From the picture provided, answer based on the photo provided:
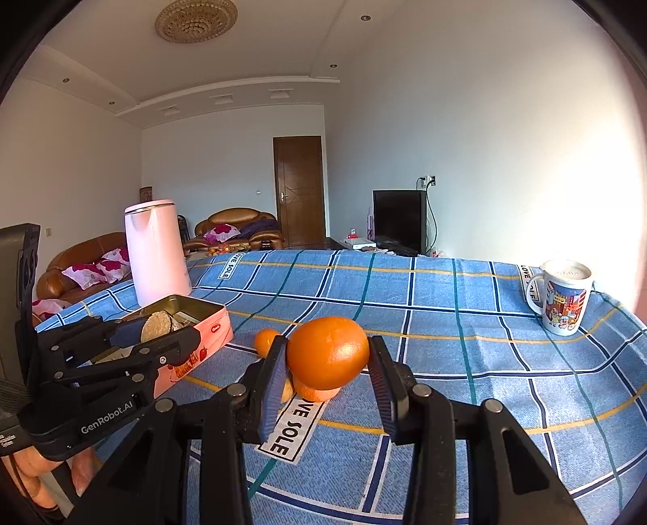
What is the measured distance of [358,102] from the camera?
2.486m

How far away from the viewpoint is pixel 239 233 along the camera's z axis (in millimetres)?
3506

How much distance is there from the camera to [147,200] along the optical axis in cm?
354.1

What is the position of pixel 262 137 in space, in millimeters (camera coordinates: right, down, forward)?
(-1153, -2540, 3851)

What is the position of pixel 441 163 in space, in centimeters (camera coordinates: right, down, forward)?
(78.0, -77.9, 142.6)

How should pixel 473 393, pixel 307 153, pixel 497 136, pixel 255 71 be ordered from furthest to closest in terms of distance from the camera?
pixel 307 153 → pixel 255 71 → pixel 497 136 → pixel 473 393

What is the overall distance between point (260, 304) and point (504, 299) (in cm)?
42.8

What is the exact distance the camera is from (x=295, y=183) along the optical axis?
434.1 cm

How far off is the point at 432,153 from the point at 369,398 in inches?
70.09

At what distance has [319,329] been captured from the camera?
109 millimetres

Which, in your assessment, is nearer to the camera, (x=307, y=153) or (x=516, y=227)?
(x=516, y=227)

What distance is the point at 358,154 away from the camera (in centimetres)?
279.6

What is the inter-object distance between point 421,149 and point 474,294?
65.31 inches

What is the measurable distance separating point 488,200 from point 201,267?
1.387 metres

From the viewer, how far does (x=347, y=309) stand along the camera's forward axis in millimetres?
394

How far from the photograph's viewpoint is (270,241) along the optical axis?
11.239 ft

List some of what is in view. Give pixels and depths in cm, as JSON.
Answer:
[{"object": "orange", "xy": [328, 358], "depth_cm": 10.1}]
